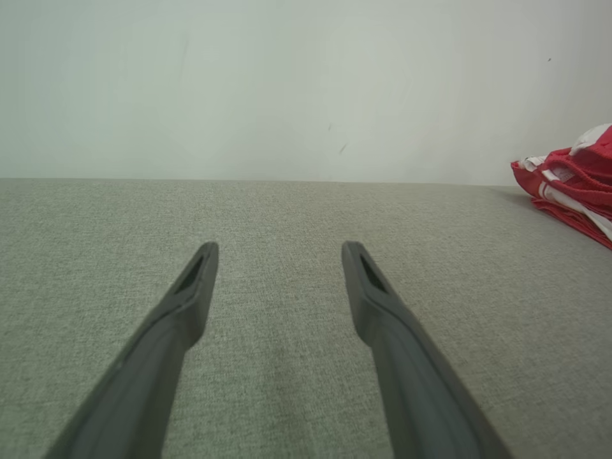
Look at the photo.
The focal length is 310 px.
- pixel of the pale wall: (251, 82)
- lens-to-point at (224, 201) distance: 0.280 meters.
